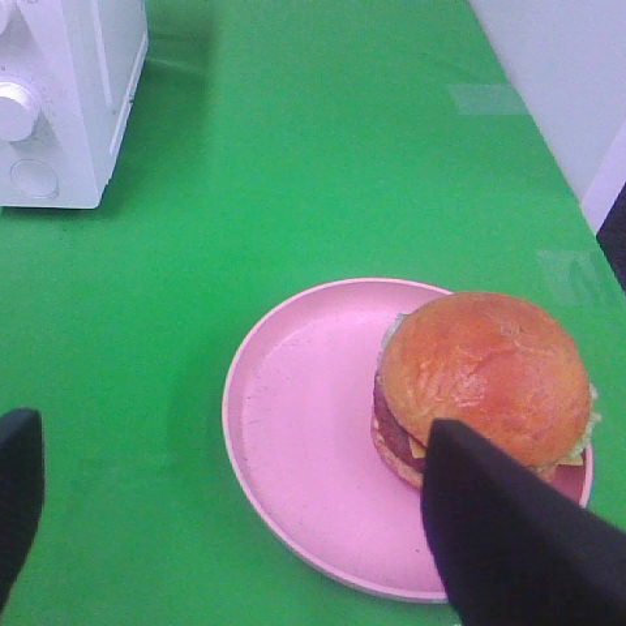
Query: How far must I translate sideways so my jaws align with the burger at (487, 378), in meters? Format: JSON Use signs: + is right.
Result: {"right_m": 0.12}
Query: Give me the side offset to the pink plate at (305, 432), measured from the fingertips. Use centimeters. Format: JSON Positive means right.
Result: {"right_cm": 4}
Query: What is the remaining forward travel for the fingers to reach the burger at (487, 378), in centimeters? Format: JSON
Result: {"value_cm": 17}
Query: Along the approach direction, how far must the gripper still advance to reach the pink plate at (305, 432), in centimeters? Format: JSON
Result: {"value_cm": 24}
